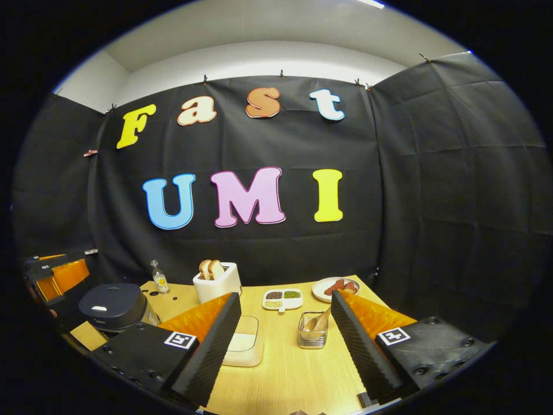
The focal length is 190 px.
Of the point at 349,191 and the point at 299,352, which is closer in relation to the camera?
the point at 299,352

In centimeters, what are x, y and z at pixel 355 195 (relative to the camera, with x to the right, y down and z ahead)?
(45.9, -8.4, 101.5)

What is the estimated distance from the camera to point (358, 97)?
3.470ft

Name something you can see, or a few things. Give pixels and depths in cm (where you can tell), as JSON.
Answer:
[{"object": "wooden spoon", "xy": [322, 317], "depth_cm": 39.8}, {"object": "wire chopstick holder", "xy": [311, 338]}, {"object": "rice cooker", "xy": [113, 305]}, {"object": "small bottle", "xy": [161, 276], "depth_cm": 67.8}, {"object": "wooden table", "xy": [288, 374]}, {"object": "white toaster", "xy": [218, 283], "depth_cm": 57.3}]

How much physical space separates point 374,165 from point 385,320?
3.910 ft

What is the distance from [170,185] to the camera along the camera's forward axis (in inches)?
33.15

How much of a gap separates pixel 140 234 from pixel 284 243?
2.662 feet

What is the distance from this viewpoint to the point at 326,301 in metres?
0.609

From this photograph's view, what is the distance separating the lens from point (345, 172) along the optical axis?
1.011 m

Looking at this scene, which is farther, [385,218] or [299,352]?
[385,218]

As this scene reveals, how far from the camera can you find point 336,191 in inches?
39.23

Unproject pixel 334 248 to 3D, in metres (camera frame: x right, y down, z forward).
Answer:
(0.326, 0.259, 0.987)

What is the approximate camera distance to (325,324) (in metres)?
0.383

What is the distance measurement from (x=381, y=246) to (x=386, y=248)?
48mm

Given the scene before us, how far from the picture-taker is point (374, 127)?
107.4 cm

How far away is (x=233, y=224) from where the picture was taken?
0.903 m

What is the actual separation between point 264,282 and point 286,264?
0.539 feet

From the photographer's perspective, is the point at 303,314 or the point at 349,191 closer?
the point at 303,314
